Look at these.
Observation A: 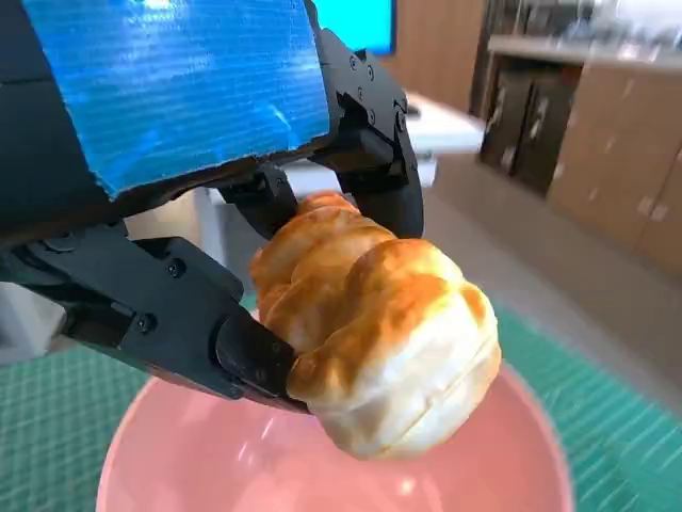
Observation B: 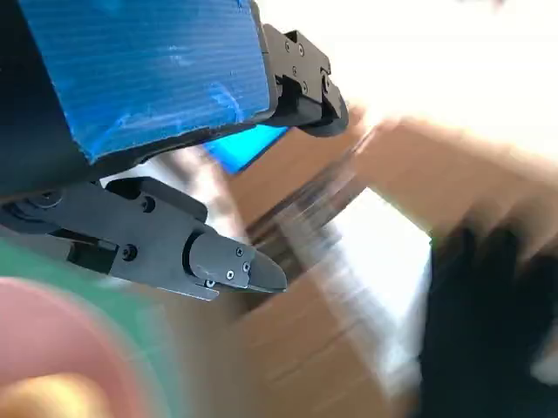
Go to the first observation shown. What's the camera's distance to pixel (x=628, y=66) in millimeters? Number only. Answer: 1690
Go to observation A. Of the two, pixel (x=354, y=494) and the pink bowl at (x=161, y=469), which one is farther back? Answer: pixel (x=354, y=494)
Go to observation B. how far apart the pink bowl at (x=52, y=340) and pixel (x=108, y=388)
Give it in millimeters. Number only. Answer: 59
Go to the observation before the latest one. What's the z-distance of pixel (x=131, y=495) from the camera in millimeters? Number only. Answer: 162
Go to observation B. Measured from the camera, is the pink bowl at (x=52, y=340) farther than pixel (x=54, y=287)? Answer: No
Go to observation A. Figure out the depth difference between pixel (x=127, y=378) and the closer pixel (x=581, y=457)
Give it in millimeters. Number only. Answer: 63
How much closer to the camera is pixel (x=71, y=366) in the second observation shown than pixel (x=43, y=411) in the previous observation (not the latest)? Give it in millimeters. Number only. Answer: 46
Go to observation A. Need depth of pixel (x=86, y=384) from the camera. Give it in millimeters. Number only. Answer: 345
